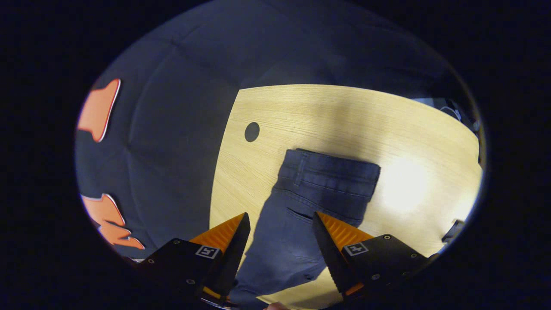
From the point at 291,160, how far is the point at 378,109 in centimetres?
19.0

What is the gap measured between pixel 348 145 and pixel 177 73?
16.97 inches

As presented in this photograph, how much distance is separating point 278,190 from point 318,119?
0.170 m

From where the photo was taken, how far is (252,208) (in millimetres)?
339

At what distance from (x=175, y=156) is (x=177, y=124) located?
10.2cm

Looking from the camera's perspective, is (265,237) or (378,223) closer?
(378,223)

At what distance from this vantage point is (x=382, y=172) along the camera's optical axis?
0.544 ft

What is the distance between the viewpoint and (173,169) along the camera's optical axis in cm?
32.4

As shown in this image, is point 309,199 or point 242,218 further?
point 309,199

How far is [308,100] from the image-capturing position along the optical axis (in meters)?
0.254

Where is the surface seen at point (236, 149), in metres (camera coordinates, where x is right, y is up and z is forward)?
(-0.115, 0.031, 0.385)

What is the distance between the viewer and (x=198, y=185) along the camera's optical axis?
0.418 metres

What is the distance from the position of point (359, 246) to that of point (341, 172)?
0.151 meters

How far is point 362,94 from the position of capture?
0.608ft

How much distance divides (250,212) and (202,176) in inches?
8.60

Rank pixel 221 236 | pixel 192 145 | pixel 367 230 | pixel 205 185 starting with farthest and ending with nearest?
pixel 205 185 → pixel 192 145 → pixel 367 230 → pixel 221 236

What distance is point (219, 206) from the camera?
445 millimetres

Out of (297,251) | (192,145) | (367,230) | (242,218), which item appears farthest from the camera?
(192,145)

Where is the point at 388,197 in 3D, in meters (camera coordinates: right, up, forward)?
(0.173, -0.068, 0.154)

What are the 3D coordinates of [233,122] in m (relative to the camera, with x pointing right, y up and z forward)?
(-0.130, 0.124, 0.399)

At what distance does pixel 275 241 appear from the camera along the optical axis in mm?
254

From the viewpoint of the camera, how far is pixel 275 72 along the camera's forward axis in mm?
400

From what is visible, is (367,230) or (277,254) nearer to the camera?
(367,230)
